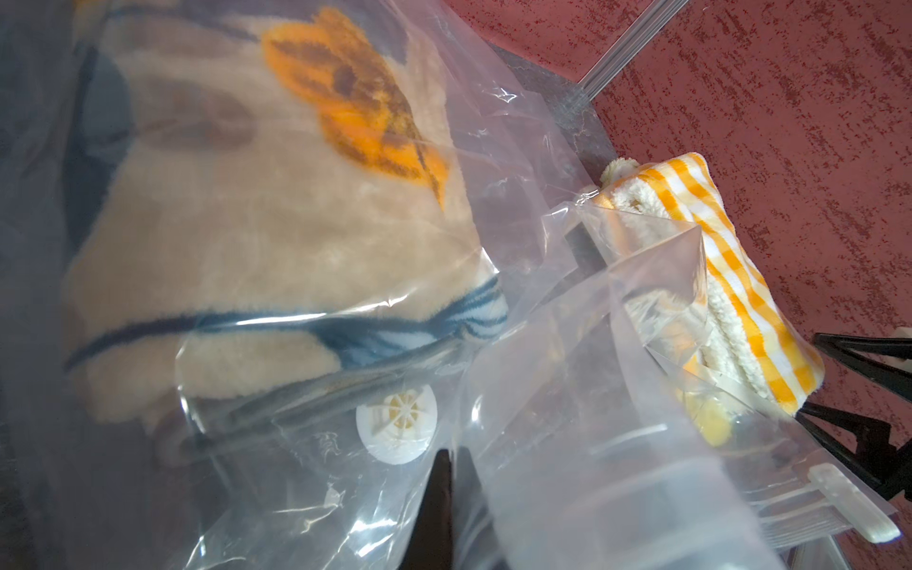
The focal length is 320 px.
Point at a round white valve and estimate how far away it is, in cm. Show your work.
Position in the image: (397, 422)
Edges: (362, 441), (437, 416)
Span in the image = √((437 − 362)² + (441 − 416)²) = 79 px
True span ≈ 4.8 cm
Depth = focal length × true span / span in the image = 320 × 4.8 / 79 = 19.4 cm
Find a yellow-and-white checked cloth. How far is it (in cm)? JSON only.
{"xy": [755, 349], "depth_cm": 29.2}
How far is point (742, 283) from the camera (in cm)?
31.3
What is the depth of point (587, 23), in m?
0.566
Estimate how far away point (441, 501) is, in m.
0.073
